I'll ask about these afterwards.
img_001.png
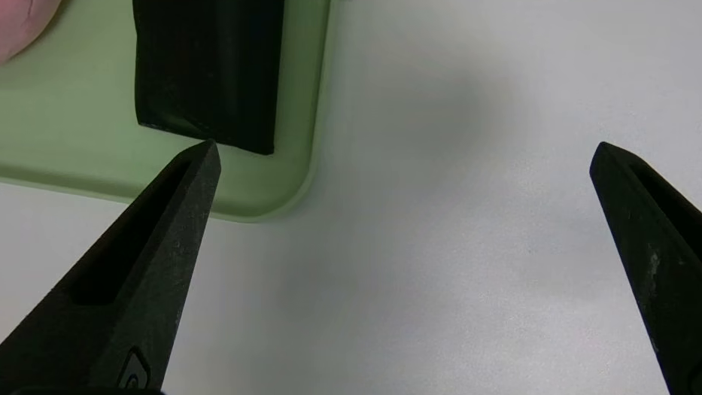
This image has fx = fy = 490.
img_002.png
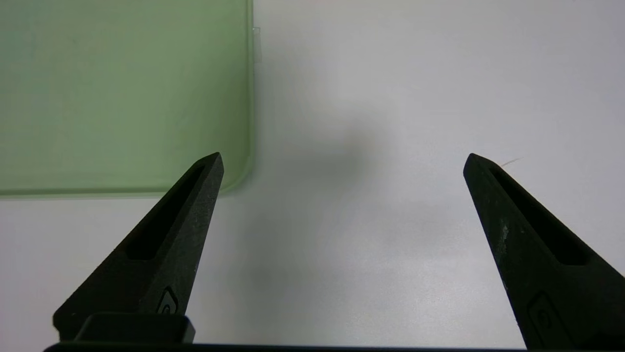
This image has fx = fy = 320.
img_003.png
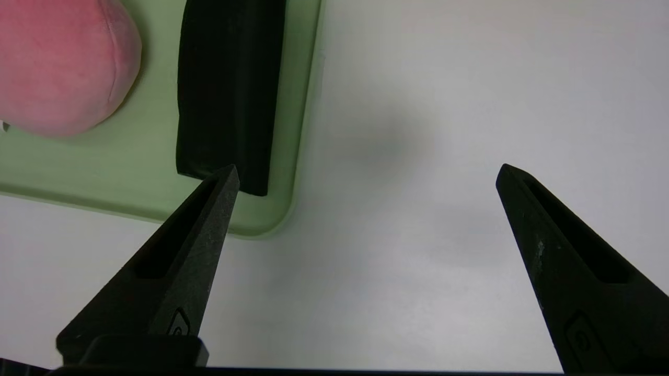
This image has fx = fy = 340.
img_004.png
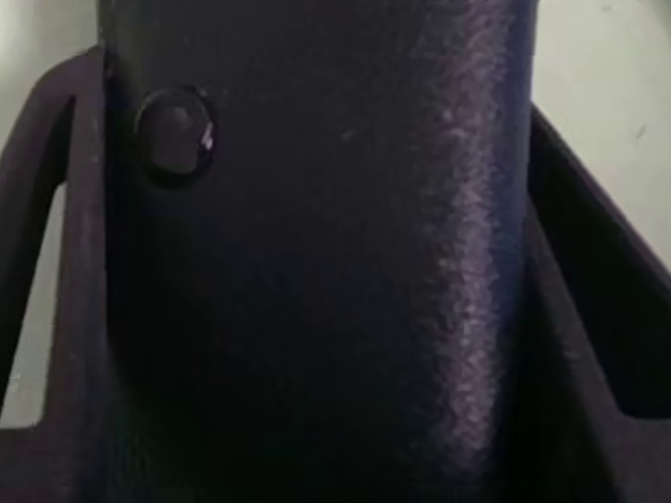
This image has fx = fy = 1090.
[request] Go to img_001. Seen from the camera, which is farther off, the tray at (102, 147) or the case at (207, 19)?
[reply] The tray
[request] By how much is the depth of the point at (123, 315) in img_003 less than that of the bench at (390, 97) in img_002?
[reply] 7.5 in
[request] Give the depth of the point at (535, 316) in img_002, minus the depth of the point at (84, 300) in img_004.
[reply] -1.5 in
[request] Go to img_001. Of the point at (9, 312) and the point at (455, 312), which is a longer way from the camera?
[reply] The point at (9, 312)
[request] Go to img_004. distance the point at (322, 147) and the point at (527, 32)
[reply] 1.0 in
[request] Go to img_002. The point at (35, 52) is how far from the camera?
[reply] 11.3 in
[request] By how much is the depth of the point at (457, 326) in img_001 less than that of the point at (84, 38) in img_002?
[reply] 1.9 in
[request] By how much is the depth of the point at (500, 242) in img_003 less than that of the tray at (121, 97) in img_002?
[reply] 1.6 in
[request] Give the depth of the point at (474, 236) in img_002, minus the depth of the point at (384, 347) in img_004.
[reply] 4.9 in
